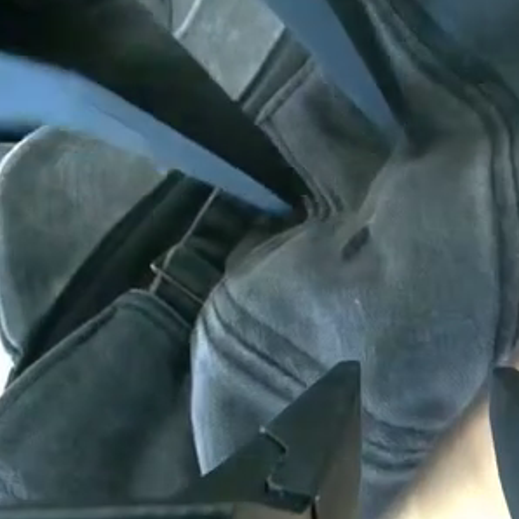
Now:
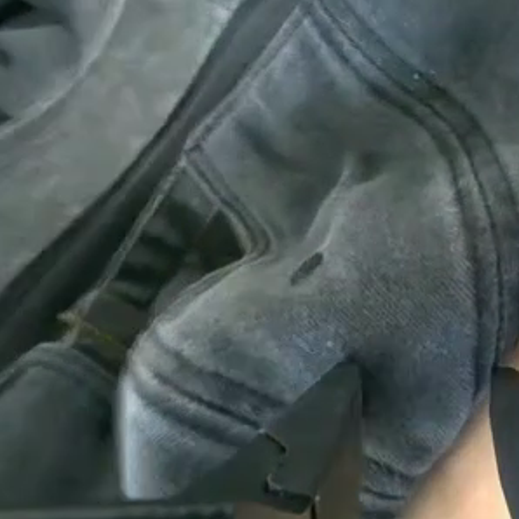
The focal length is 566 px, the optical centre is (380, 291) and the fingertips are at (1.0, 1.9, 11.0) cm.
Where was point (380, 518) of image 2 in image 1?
[401, 468]
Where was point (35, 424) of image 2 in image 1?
[125, 357]
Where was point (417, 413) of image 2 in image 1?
[437, 378]
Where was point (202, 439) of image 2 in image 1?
[253, 384]
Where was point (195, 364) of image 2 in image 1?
[255, 318]
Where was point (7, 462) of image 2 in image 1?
[102, 389]
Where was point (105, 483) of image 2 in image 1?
[178, 412]
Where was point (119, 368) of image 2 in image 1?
[195, 314]
